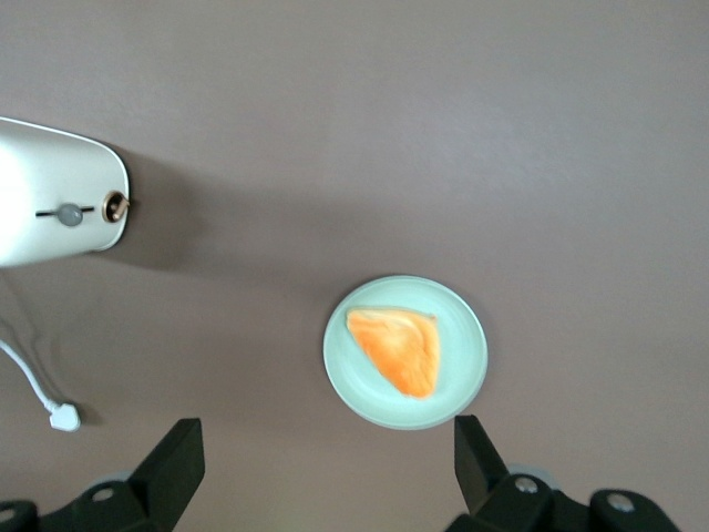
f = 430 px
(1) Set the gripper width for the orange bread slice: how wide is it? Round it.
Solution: 9 cm
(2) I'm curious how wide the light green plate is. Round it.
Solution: 20 cm
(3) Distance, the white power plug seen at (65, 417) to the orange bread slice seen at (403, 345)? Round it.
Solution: 49 cm
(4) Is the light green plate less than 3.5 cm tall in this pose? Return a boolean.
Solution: true
